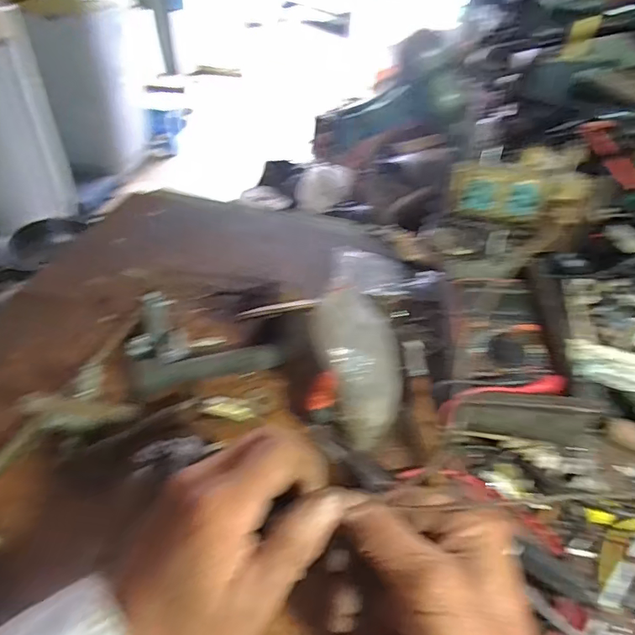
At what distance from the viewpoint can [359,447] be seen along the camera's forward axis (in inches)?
15.31

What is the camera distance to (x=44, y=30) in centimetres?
170.7

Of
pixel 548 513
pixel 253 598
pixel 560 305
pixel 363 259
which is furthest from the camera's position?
pixel 363 259

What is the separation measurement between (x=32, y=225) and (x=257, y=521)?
5.866ft

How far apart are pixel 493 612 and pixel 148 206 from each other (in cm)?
57.1

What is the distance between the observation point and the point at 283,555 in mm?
220

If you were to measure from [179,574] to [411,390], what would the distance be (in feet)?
0.84

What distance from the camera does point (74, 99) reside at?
6.334ft

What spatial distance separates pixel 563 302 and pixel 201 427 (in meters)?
0.40

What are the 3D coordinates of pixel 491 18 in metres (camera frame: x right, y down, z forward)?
(0.452, -0.777, 1.193)

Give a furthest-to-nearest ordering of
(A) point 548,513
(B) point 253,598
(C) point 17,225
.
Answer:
1. (C) point 17,225
2. (A) point 548,513
3. (B) point 253,598

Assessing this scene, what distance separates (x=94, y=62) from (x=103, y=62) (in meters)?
0.09

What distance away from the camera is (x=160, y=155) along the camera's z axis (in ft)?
8.49

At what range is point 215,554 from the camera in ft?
0.72

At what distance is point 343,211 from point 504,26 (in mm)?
919

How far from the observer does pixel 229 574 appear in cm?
22.0

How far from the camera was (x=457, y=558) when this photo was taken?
241 millimetres

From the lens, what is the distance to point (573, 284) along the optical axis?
0.53m

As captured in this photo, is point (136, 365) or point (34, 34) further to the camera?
point (34, 34)

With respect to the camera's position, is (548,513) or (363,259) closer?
(548,513)

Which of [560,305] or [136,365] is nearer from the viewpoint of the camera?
[136,365]

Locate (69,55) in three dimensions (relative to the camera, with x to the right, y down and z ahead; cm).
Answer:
(-97.3, -103.0, 184.2)

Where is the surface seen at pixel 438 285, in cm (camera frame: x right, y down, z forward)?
(13.7, -3.7, 52.9)
